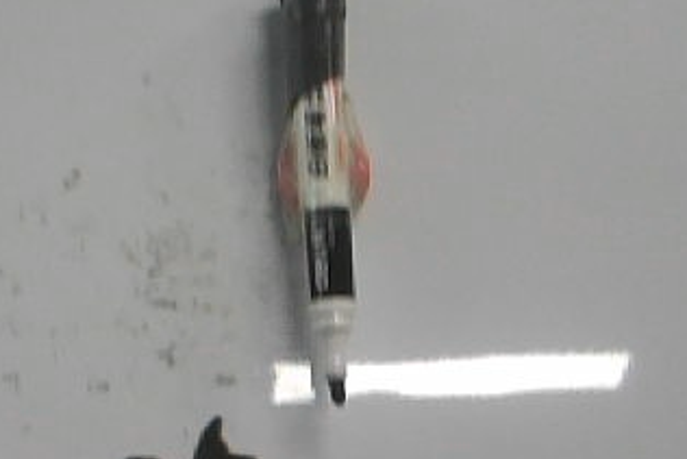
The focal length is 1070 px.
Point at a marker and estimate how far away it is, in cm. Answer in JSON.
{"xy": [320, 166], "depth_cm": 32.5}
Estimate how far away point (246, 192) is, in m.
0.351
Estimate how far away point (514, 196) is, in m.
0.349
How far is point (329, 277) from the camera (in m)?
0.320
